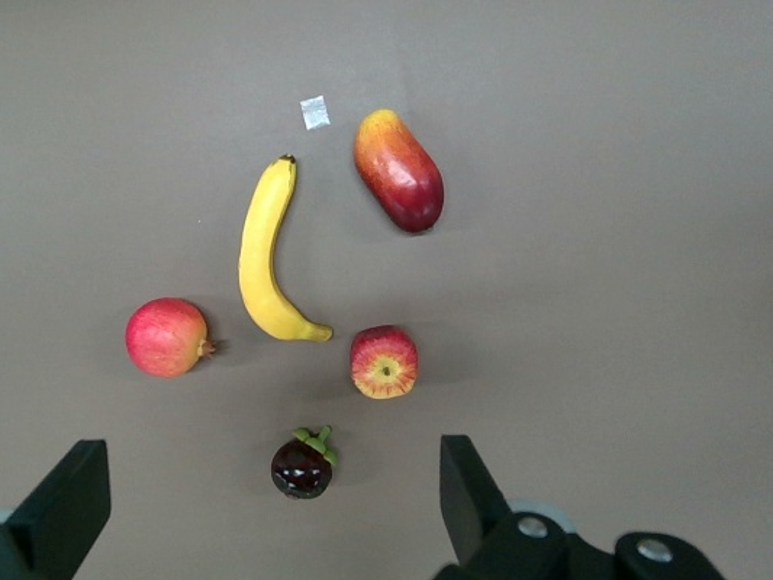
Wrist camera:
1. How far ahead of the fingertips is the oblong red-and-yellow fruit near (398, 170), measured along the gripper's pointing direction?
About 14.0 inches
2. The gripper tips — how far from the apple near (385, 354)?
About 14.5 inches
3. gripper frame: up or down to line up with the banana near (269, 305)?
Down
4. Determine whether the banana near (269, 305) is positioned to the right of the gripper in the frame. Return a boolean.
False
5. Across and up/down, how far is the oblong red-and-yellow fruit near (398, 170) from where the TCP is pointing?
Right by 3.4 inches, up by 3.7 inches
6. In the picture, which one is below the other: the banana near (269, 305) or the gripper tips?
The gripper tips
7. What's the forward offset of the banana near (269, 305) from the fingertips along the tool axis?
About 15.3 inches
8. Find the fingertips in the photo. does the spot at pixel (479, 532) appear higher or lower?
Lower
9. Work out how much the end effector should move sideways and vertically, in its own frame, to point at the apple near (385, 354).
Right by 3.0 inches, down by 3.0 inches
